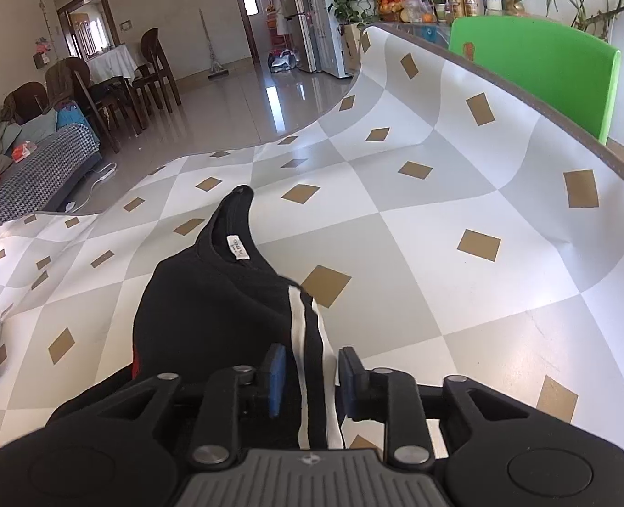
Depth of pixel (x=509, y=12) from the viewer (cm)? Tell me briefly. Approximately 91.3 centimetres.
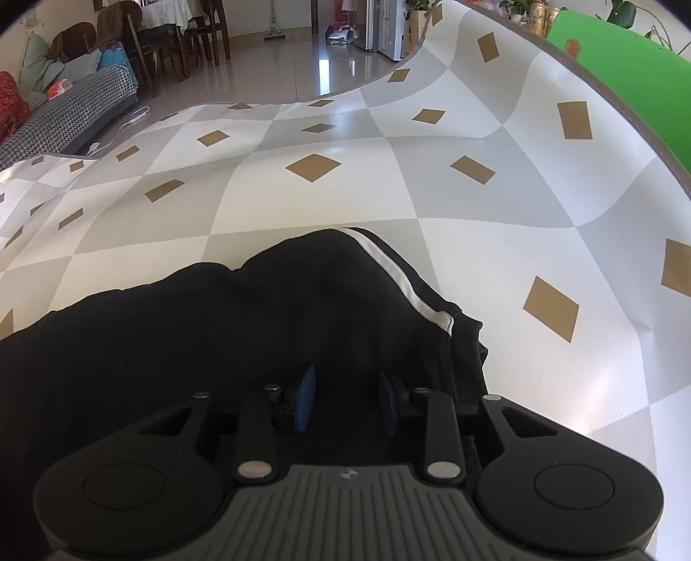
Depth of pixel (x=315, y=256) from the viewer (cm)? Tell me briefly. Approximately 17.6 centimetres.
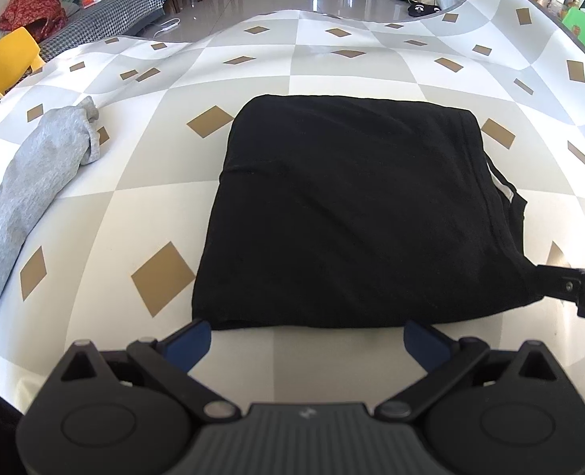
Depth of pixel (x=65, y=240) from the viewer (cm)? Tell me briefly. Approximately 23.4 centimetres.
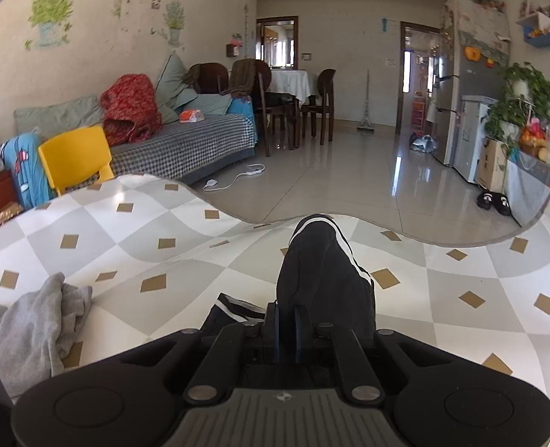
Depth of pixel (x=309, y=58) from the viewer (cm)? Tell me briefly. Approximately 405.2 centimetres.
